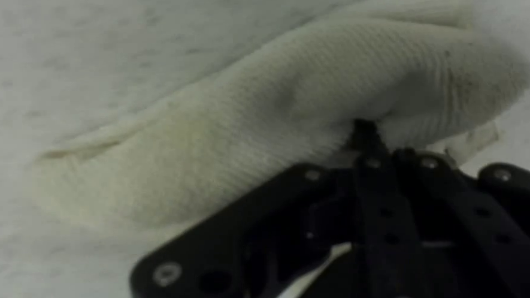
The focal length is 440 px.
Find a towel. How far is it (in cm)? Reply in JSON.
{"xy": [194, 157], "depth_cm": 14.4}
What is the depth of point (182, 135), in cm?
14.3
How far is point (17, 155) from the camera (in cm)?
13.7
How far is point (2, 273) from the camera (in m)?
0.156
